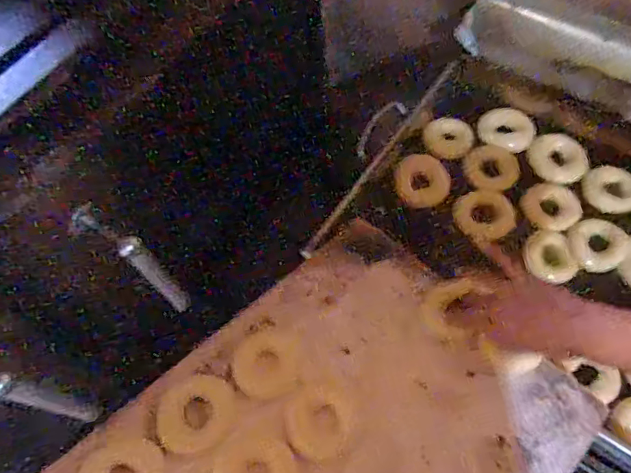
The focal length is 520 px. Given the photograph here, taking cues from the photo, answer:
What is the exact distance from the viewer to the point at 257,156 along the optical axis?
0.750 metres

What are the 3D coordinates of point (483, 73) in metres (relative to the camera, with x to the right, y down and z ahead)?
(0.308, -0.299, 0.933)

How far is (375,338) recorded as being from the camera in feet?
2.255

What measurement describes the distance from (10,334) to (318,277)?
1.196 ft

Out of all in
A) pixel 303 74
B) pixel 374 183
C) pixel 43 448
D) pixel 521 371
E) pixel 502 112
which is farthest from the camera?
pixel 502 112

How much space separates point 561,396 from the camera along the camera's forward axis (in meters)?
0.637

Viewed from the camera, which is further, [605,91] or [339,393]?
[605,91]

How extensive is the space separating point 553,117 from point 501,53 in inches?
5.98

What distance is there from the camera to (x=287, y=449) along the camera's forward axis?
0.594m

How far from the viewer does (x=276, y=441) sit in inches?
23.61

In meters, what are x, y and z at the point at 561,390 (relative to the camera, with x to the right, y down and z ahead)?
(0.313, 0.195, 0.642)

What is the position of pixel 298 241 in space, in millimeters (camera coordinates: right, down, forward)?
(-24, 7, 763)

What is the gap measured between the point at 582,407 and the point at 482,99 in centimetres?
56.3

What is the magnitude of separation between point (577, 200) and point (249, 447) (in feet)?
2.151

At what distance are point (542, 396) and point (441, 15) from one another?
65.0cm

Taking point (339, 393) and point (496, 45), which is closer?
point (339, 393)

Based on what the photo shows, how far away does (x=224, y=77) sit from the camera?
718 millimetres

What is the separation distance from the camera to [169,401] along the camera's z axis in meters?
0.627

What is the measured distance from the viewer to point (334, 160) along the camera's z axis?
807mm

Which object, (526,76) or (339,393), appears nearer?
(339,393)

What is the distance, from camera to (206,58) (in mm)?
701

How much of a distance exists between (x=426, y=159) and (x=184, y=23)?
44.9 centimetres

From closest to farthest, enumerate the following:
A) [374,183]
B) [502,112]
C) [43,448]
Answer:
[43,448] → [374,183] → [502,112]
